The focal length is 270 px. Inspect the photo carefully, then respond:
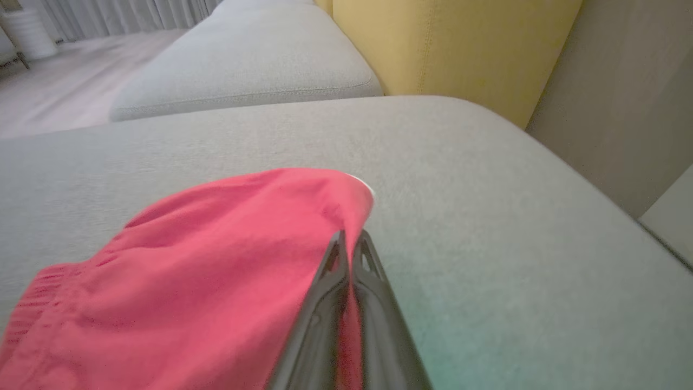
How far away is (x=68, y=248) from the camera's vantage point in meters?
0.172

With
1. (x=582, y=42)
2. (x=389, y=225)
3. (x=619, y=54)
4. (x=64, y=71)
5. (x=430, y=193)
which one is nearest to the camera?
(x=389, y=225)

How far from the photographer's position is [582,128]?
0.493 metres

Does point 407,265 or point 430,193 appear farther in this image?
point 430,193

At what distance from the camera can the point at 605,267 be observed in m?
0.176

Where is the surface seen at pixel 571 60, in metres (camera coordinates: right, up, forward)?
(0.424, 0.296, 0.484)

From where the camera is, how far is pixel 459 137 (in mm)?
290

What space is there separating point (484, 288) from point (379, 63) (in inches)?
24.95

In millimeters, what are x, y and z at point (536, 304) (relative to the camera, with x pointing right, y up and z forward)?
(113, -52, 156)

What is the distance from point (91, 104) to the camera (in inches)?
54.07

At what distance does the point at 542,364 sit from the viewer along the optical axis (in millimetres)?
134

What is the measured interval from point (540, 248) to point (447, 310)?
0.091 m

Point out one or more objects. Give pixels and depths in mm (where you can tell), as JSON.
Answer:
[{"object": "yellow backrest", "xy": [444, 43], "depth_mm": 457}, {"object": "red fabric", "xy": [216, 281]}]

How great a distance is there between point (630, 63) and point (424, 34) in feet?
1.077

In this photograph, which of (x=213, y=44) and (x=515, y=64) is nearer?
(x=515, y=64)

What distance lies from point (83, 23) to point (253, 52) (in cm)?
374.7

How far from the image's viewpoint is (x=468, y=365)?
0.133 meters

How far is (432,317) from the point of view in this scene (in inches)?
5.87
